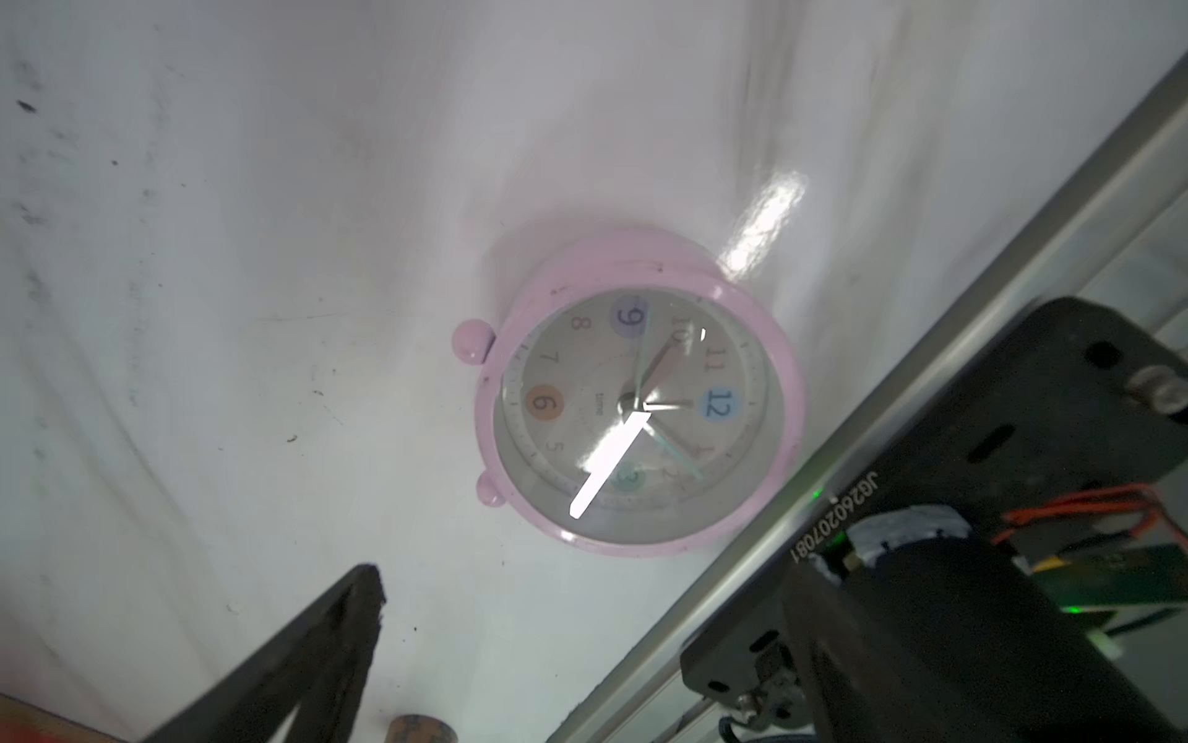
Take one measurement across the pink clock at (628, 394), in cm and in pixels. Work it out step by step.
Physical size ≈ 8.2 cm
Opposite edges: (475, 420), (797, 366)
Apparent size = √((797 − 475)² + (420 − 366)²) = 326 px
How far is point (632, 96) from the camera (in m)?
0.108
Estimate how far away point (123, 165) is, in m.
0.122
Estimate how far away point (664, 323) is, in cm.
11.8
